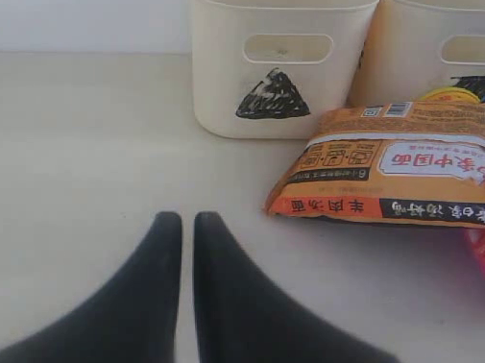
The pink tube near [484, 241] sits 11.7 inches from the gripper's fingertips.
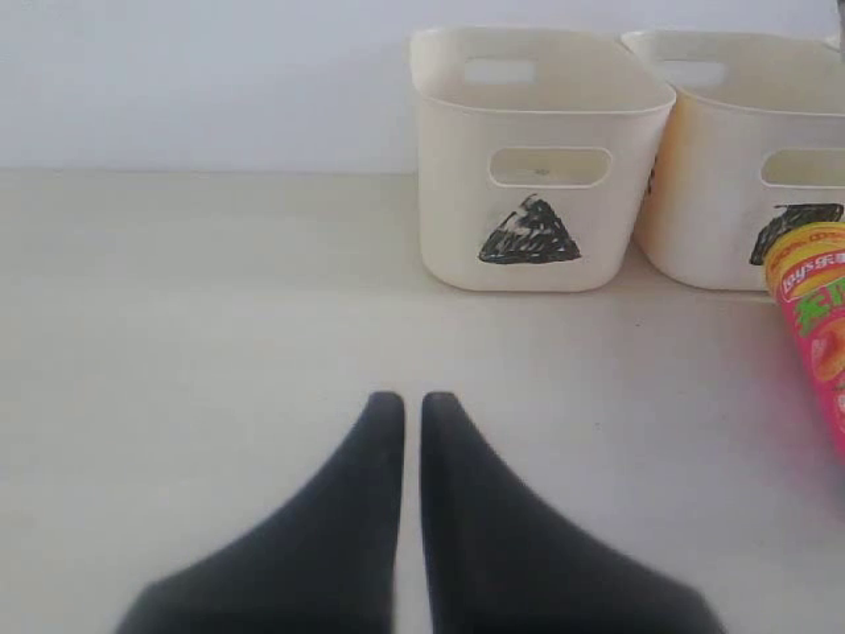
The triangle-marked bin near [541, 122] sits 12.2 inches from the gripper's fingertips.
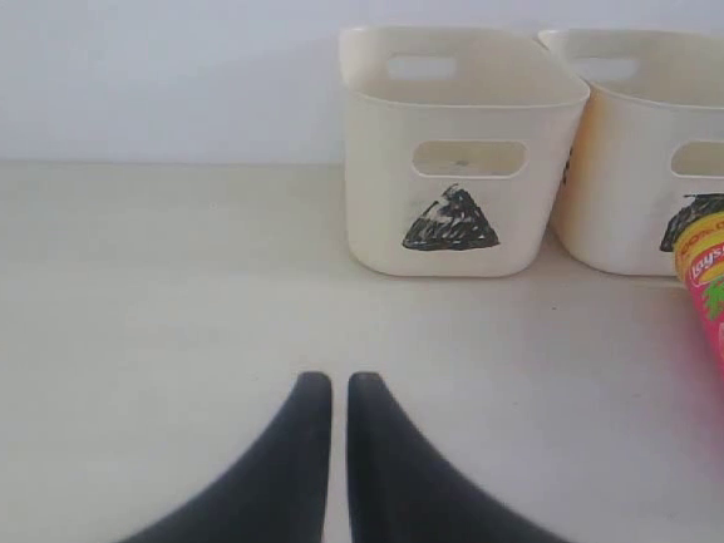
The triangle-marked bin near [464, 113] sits 12.2 inches from the gripper's fingertips.
